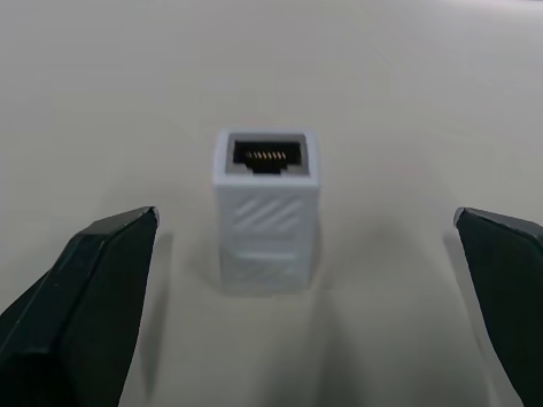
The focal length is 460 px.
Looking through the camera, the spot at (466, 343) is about 98 mm away.
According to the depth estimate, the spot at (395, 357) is 96 mm from the camera.
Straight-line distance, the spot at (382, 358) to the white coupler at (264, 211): 40 mm.
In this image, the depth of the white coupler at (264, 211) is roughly 94 mm.
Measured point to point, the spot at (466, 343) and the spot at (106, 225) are 79 mm apart.
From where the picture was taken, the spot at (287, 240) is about 100 mm away.
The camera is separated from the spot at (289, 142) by 102 mm.
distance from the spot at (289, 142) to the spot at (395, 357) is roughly 52 mm
